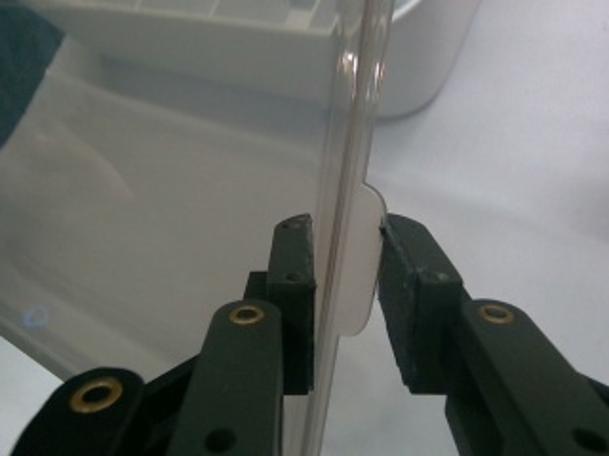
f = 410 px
How far off is the point at (290, 331) from whoever took this picture (millimeters)?
approximately 79 mm
Camera-to-point at (526, 230) range (millimeters)?
approximately 184 mm
Can you tell me whether the point at (499, 147) or the point at (366, 265) is closer to the camera?
the point at (366, 265)
Checking: how far is the point at (417, 415) from my camera right now (millimeters)?
approximately 182 mm
What distance is the point at (429, 173) from the camera at (millimeters)?
approximately 208 mm
